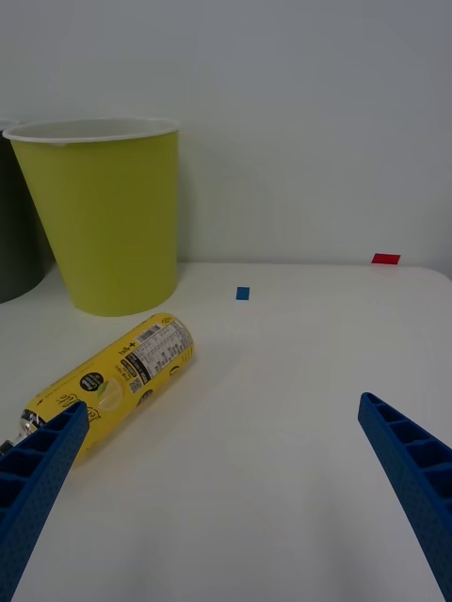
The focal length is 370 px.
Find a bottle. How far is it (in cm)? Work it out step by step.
Position in the image: (113, 376)
Opposite edges: (86, 361), (127, 414)
Apparent size = √((127 − 86)² + (414 − 361)²) = 67 px
Physical size ≈ 6.0 cm
Distance from the camera = focal length × physical size ÷ apparent size = 370 × 6.0 ÷ 67 = 33.1 cm
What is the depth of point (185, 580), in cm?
24.2
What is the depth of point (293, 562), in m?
0.251
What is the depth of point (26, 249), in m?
0.551
